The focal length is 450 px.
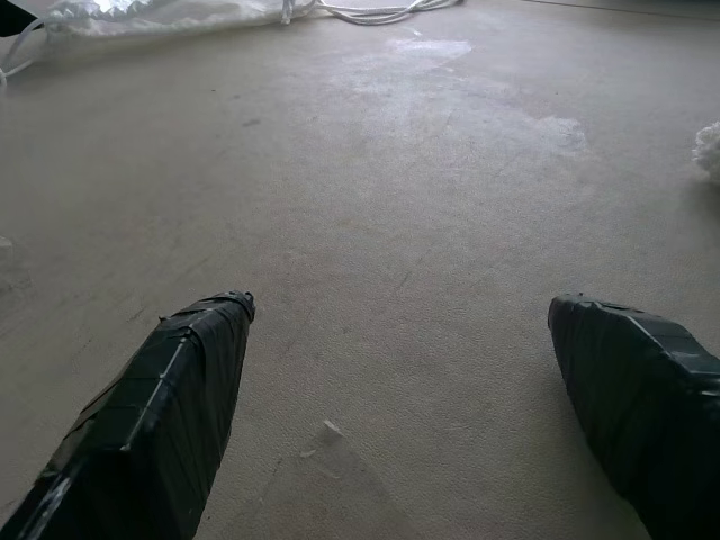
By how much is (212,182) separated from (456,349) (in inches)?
4.97

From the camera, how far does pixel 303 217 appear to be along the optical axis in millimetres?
162

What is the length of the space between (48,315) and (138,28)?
0.936 feet

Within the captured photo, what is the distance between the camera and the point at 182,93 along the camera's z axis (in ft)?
0.87

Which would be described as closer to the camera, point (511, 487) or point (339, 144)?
point (511, 487)

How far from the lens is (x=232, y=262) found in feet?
0.48

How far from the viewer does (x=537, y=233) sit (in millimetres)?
143

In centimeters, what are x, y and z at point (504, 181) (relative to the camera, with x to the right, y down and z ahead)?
(5.7, -3.3, 16.8)

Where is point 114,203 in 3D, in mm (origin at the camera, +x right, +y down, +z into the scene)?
(-99, -28, 181)

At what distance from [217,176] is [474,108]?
12.6 centimetres

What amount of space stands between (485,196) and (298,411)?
102 millimetres

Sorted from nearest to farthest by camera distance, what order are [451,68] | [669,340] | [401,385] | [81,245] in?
[669,340] → [401,385] → [81,245] → [451,68]

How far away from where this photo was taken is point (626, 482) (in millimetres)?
71

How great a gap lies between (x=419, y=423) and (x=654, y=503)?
0.147ft

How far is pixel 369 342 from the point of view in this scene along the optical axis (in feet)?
0.38

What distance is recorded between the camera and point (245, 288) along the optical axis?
137 millimetres

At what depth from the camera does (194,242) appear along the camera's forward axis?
0.16 metres

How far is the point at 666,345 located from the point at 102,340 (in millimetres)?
135

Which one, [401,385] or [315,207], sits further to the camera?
[315,207]

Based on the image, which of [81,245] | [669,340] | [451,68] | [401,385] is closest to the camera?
[669,340]

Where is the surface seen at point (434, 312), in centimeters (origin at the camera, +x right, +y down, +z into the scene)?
(2.2, 1.2, 12.2)

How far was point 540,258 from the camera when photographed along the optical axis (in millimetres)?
135
